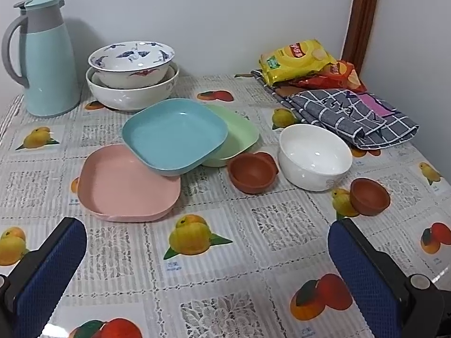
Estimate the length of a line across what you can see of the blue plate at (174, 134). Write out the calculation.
Physical span: about 13.1 cm
Opposite edges: (143, 162), (203, 106)
Span in pixels = sqrt((203 - 143)^2 + (162 - 106)^2) = 82 px
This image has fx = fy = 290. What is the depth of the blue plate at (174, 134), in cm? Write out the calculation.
Depth = focal length * physical span / span in pixels = 290 * 13.1 / 82 = 46.3 cm
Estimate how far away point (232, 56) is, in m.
0.752
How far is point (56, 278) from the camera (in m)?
0.079
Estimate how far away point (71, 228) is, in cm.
9.5
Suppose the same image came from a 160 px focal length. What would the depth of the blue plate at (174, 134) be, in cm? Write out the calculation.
Depth = focal length * physical span / span in pixels = 160 * 13.1 / 82 = 25.6 cm
